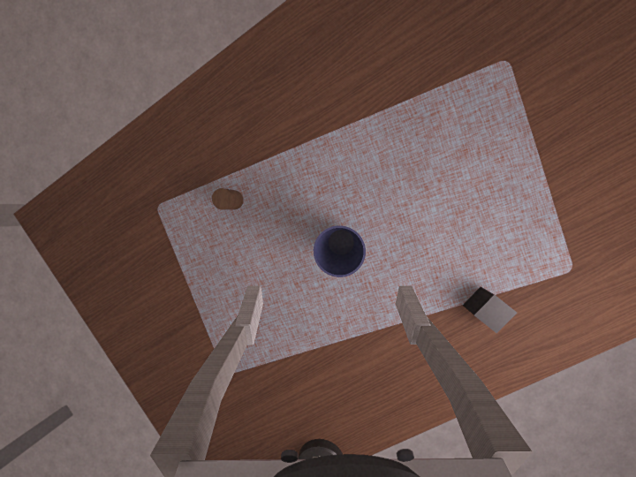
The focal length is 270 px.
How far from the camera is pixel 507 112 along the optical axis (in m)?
0.419

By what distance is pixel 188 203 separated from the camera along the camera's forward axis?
493 millimetres

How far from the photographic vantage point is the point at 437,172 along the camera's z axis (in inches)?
17.30

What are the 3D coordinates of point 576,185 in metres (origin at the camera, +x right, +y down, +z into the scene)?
(0.404, -0.084, 0.419)

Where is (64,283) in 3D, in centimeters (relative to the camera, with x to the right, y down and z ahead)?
(-51.0, 9.0, 54.1)

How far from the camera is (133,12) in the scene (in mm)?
1210

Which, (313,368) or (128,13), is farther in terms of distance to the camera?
(128,13)

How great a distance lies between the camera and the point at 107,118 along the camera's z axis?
128.0 cm

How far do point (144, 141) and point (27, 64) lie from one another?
1.503 m

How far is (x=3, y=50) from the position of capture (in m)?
1.300

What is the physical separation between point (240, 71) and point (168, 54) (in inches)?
42.60

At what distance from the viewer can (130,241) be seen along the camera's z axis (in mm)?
515

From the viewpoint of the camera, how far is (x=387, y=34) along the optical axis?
0.426m

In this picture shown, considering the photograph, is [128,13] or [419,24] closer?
[419,24]

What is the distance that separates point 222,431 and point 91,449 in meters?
1.650

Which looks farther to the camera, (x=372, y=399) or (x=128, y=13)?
(x=128, y=13)

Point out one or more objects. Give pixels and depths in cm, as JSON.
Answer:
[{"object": "block", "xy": [489, 309], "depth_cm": 41.2}, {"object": "cup", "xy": [339, 251], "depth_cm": 46.8}, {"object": "cylinder", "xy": [227, 199], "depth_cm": 43.5}]

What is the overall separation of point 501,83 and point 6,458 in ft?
7.322
